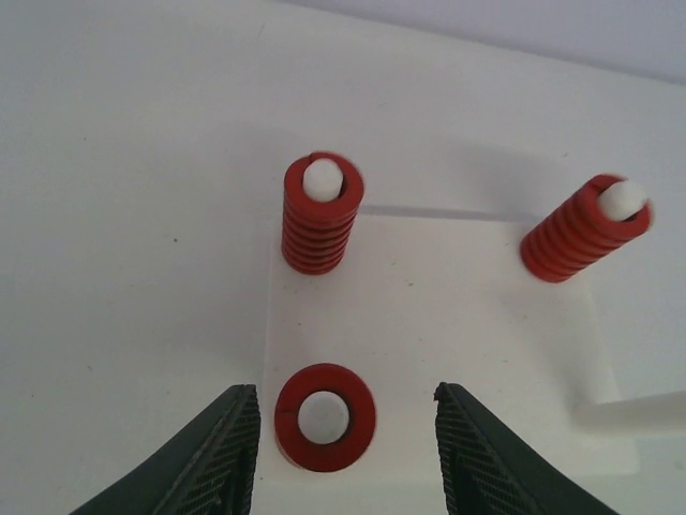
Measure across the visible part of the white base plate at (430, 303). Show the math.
Real size ~ 15.9 cm
Edge pixels: (267, 347), (605, 353)
Apparent size = sqrt((605 - 267)**2 + (353 - 347)**2) = 338 px
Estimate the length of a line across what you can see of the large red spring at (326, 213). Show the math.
Real size ~ 2.8 cm
Edge pixels: (283, 211), (354, 215)
Apparent size = sqrt((354 - 283)**2 + (215 - 211)**2) = 71 px
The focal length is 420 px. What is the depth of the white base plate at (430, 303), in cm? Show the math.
Distance = focal length * real size / apparent size = 420 * 15.9 / 338 = 19.8 cm
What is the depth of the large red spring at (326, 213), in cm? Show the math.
Distance = focal length * real size / apparent size = 420 * 2.8 / 71 = 16.6 cm
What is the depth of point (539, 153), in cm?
26.4
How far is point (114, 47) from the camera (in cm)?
25.4
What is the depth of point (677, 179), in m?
0.27
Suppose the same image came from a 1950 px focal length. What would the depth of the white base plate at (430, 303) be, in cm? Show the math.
Distance = focal length * real size / apparent size = 1950 * 15.9 / 338 = 91.7 cm
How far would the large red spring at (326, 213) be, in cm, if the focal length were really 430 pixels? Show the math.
Distance = focal length * real size / apparent size = 430 * 2.8 / 71 = 17.0 cm
